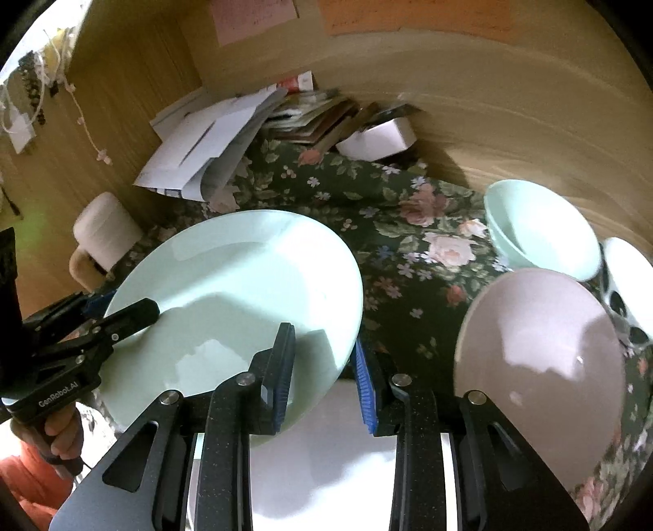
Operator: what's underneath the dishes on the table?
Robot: a dark green floral cloth is under the dishes.
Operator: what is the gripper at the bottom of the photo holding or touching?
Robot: looks like the big pale green dish
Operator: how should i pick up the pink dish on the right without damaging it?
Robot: grip it gently by the rim and keep it steady so it doesn't knock against the other dishes.
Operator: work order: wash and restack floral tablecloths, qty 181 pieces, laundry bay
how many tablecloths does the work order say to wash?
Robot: 181 pieces
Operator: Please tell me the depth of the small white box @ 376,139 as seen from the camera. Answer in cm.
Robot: Approximately 21.8cm.
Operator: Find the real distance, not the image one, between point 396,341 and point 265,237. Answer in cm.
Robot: I'd say 12.5cm.
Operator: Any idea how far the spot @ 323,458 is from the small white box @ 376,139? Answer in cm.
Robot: They're about 27.4cm apart.
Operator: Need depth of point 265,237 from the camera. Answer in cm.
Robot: It's about 17.3cm away.
